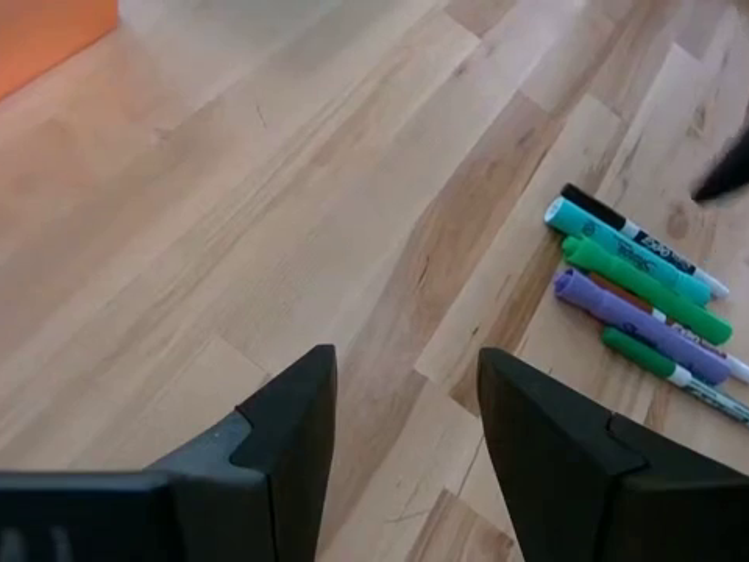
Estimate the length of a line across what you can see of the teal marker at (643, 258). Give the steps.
Actual span ≈ 12.2 cm
Opposite edges: (550, 208), (711, 294)
Span in the image = √((711 − 550)² + (294 − 208)²) = 183 px
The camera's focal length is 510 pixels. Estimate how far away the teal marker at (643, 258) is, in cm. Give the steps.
Depth = focal length × actual span ÷ span in the image = 510 × 12.2 ÷ 183 = 34.0 cm
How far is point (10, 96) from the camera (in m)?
0.251
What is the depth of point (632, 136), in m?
0.392
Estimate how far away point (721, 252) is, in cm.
37.2
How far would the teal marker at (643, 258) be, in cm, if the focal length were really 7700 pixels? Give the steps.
Depth = focal length × actual span ÷ span in the image = 7700 × 12.2 ÷ 183 = 513.3 cm
